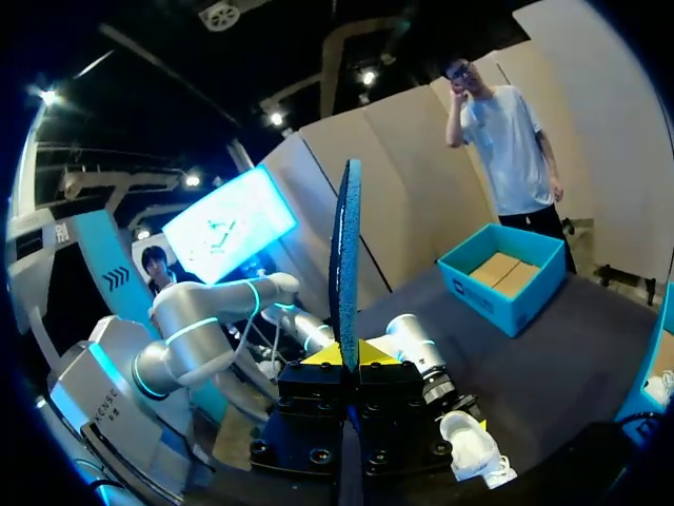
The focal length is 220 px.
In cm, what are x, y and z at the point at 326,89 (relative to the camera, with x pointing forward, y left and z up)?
(338.8, 48.7, 333.1)

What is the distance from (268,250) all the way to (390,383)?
89.36 inches

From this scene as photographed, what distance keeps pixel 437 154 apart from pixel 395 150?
17.47 inches

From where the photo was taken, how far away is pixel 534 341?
0.41m

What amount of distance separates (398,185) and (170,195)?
163.52 inches

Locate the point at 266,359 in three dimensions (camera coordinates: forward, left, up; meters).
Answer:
(2.240, 0.979, -1.161)

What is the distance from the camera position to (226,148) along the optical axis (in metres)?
3.36

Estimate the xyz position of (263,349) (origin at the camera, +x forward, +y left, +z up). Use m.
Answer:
(2.277, 1.020, -1.043)

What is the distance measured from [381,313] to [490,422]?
25.51 inches

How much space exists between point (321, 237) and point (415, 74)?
3957 millimetres

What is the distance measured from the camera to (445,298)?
0.77m

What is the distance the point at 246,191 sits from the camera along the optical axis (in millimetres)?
1631

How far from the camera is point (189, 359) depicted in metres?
0.28

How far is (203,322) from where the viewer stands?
330 mm

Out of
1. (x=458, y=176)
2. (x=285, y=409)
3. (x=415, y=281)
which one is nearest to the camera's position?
(x=285, y=409)

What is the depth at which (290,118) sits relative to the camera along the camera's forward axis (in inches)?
139.34

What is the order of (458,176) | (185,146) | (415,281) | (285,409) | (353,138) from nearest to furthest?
(285,409)
(415,281)
(353,138)
(458,176)
(185,146)

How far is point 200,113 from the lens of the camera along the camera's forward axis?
2.50 m

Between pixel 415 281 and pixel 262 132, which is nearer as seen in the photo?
pixel 415 281

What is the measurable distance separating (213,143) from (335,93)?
256.3 cm

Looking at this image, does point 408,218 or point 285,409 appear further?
point 408,218

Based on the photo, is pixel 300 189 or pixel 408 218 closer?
pixel 300 189

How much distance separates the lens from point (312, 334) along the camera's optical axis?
602mm
